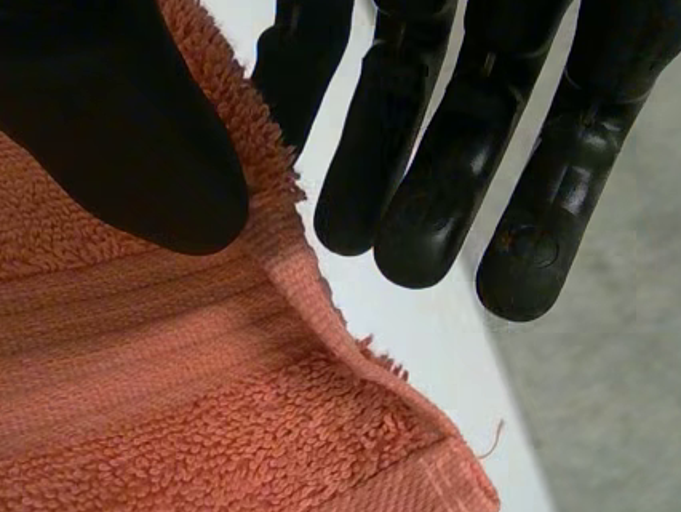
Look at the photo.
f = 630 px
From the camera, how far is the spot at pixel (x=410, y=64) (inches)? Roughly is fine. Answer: 6
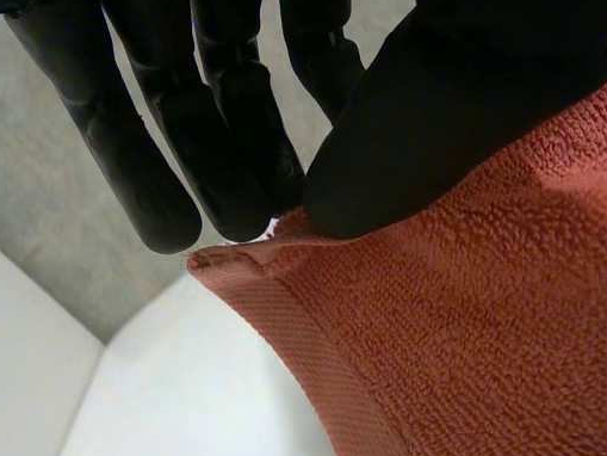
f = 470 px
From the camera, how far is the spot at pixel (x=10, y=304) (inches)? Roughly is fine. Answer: 19
